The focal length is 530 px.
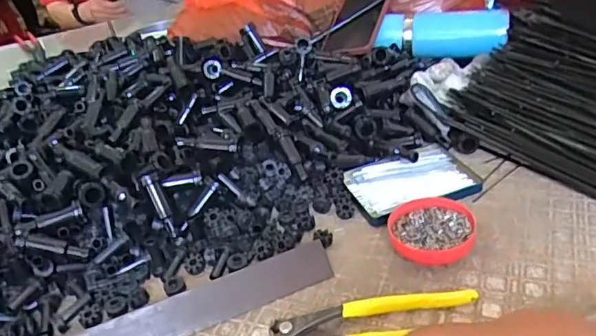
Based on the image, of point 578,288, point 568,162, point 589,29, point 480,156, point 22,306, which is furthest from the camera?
point 589,29

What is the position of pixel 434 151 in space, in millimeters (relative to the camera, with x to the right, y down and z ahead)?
(162, -19, 635)

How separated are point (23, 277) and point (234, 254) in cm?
20.1

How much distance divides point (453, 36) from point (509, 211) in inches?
14.45

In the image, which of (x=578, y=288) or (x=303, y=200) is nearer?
(x=578, y=288)

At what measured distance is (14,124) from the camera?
2.374 ft

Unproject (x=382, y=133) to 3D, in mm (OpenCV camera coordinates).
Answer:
(103, -41, 645)

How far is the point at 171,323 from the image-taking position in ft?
1.470

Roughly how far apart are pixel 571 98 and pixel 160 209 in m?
0.479

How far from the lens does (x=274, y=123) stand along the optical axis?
631 mm

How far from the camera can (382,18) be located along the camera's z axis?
2.673ft

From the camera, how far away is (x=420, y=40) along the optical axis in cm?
81.9

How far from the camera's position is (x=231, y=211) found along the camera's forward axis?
1.814 ft

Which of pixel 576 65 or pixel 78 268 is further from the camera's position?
pixel 576 65

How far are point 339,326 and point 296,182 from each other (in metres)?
0.200

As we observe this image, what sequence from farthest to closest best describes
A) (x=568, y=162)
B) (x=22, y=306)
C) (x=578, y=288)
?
(x=568, y=162) > (x=22, y=306) > (x=578, y=288)

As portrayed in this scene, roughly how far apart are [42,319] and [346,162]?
34.7 cm

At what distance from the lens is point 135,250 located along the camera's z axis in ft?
1.760

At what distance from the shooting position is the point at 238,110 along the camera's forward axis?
662 millimetres

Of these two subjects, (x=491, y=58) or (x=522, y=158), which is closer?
(x=522, y=158)

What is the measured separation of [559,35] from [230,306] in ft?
1.799

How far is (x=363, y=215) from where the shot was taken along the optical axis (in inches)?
21.59

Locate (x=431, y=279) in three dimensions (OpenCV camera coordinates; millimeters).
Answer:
(116, 96, 463)
